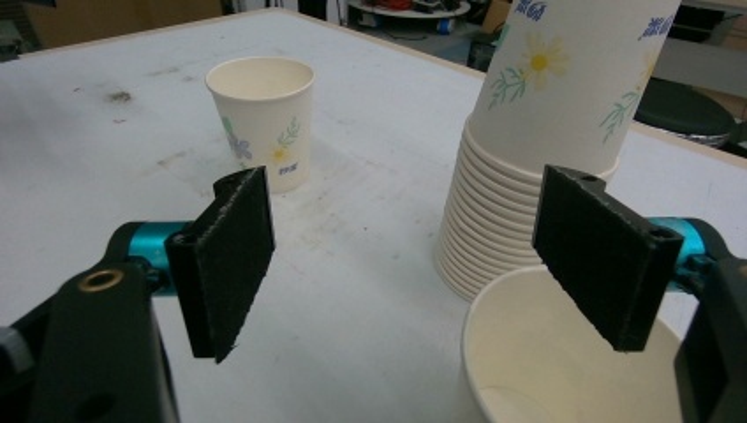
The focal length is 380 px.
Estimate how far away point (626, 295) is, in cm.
6.8
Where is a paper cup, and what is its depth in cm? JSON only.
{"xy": [258, 85], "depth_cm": 28.8}
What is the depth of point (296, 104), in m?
0.252
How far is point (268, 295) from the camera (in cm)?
22.0
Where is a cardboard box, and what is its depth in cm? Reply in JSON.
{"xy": [83, 22], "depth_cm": 153.2}
